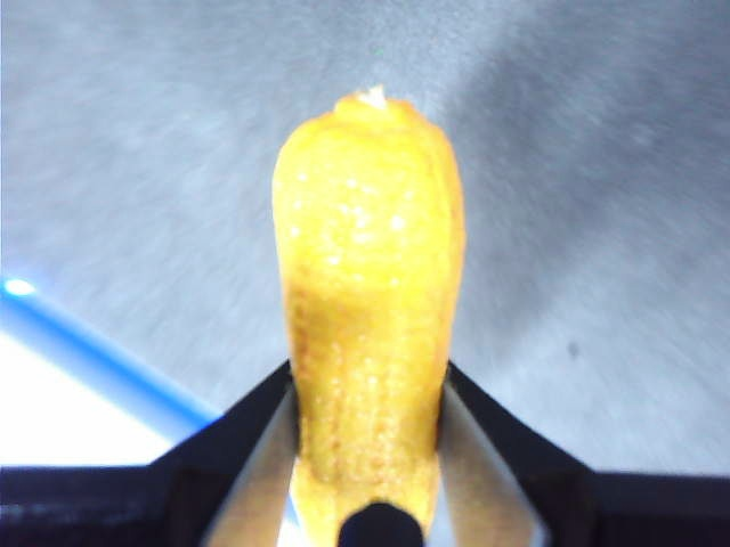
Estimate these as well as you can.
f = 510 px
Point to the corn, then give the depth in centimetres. (367,296), 9.5 centimeters
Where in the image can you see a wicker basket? Wicker basket not visible
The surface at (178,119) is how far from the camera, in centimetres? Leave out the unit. 21.5
